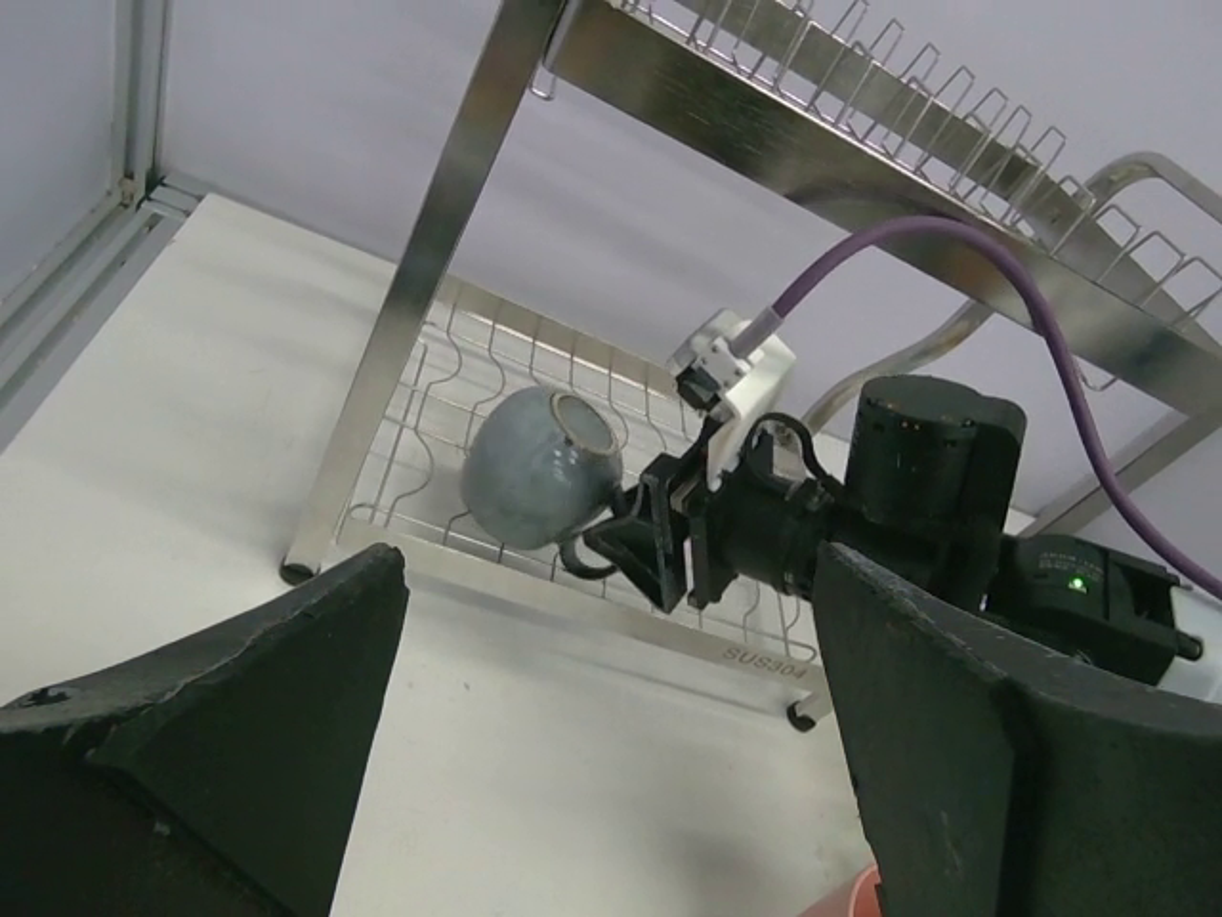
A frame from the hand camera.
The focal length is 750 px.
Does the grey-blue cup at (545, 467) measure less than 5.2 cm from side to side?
No.

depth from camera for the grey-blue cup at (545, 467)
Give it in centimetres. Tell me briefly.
That's 46.0 cm.

